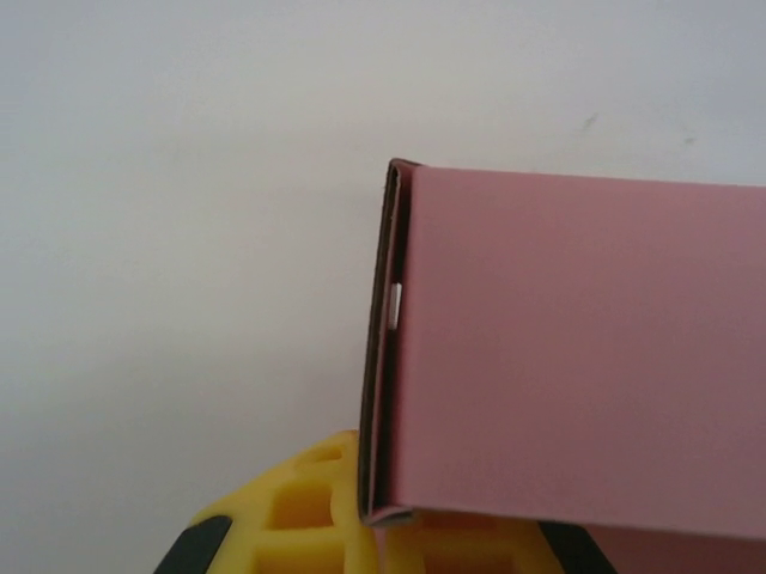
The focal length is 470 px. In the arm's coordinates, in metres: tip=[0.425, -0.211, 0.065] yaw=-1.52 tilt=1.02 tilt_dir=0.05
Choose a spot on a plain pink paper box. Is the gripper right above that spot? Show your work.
Plain pink paper box: at (576, 360)
Spot straight below the gripper: (388, 460)
Offset right in the picture: about 0.024 m
Offset up in the picture: about 0.004 m
Picture right, in the arm's axes = (cos(yaw), sin(yaw)) = (cos(-1.52), sin(-1.52)) = (0.051, -0.999)
Picture up, in the arm's axes = (-sin(yaw), cos(yaw)) = (0.999, 0.051)
Move = offset right * picture right + offset up * picture up = 0.024 * (0.051, -0.999) + 0.004 * (0.999, 0.051) = (0.005, -0.024) m
New position = tip + move = (0.425, -0.211) + (0.005, -0.024) = (0.430, -0.235) m
Distance to move = sqrt(0.005^2 + (-0.024)^2) = 0.025 m
Lined up (within 0.02 m)? 0.025 >= 0.02, so no
